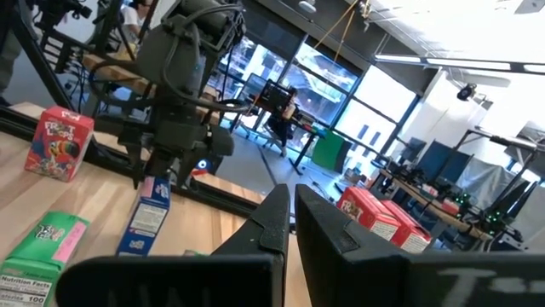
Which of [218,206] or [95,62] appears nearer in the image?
[218,206]

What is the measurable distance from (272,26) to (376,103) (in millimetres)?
2160

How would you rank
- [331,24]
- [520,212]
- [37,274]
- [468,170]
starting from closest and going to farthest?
[37,274] → [520,212] → [468,170] → [331,24]

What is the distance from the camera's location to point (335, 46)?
14.173ft

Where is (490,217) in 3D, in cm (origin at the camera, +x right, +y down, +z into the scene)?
(224.1, 70.0, 285.9)

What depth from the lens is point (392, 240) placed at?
365 mm

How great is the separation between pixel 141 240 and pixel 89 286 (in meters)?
0.414

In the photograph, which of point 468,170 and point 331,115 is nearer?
point 468,170

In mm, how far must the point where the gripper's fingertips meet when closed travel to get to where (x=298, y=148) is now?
4514

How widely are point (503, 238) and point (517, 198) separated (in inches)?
17.54

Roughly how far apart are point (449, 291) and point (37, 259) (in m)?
0.304

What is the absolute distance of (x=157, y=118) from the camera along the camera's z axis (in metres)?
0.358

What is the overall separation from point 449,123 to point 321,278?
491.0 cm

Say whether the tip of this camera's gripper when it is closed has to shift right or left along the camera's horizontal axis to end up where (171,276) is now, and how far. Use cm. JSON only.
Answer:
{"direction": "left", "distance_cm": 2.4}

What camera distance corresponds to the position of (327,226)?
72mm

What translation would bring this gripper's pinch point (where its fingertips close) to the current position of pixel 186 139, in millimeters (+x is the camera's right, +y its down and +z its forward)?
(-117, -31, 233)

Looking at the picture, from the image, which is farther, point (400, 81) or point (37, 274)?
point (400, 81)

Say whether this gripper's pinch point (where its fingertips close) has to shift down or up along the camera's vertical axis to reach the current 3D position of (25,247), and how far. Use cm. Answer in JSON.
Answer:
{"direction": "down", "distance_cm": 6.6}

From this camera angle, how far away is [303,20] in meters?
4.084

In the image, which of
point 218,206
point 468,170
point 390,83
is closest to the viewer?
point 218,206

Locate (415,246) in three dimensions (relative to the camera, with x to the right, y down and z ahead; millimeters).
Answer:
(186, 126, 362)

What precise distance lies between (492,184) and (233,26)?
3735 millimetres

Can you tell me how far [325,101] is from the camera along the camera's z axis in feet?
15.109

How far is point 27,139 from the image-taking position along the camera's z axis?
1.876 feet

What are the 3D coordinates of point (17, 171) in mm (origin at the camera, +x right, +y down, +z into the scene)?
(-442, 39, 480)

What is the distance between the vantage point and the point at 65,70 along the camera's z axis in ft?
5.197

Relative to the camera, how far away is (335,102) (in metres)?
4.632
